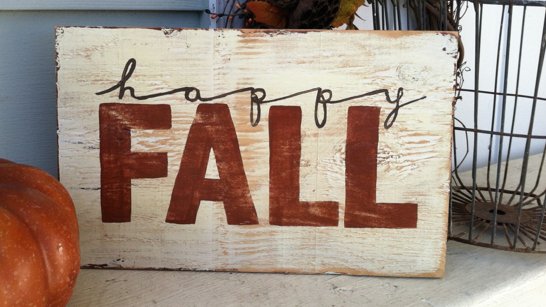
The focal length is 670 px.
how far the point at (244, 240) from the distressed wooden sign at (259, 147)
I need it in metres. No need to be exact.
I get 0.10 metres.
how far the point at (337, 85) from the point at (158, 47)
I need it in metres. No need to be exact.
I get 0.18 metres.
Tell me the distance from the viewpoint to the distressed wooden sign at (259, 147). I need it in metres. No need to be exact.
0.69 metres from the camera.
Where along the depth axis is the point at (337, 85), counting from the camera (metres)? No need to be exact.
The depth is 0.68 metres.
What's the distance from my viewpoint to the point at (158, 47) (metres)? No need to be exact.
I'd estimate 0.68 metres.
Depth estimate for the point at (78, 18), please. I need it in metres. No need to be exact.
It's 0.78 metres away.
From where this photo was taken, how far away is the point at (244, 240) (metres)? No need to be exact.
Roughly 0.70 metres from the viewpoint.
